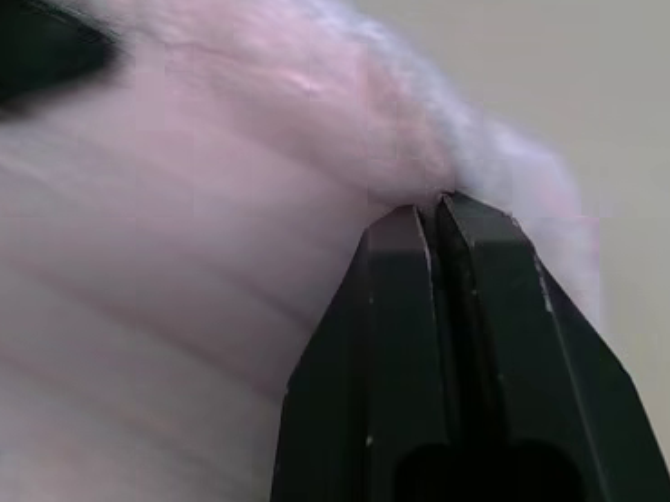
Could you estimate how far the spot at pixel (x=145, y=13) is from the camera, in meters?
The depth is 0.10 m.
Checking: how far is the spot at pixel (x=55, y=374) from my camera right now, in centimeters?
The spot at pixel (x=55, y=374) sits about 8 cm away.
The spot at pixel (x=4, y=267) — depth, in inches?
Roughly 4 in from the viewpoint.
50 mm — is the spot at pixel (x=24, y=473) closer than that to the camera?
No
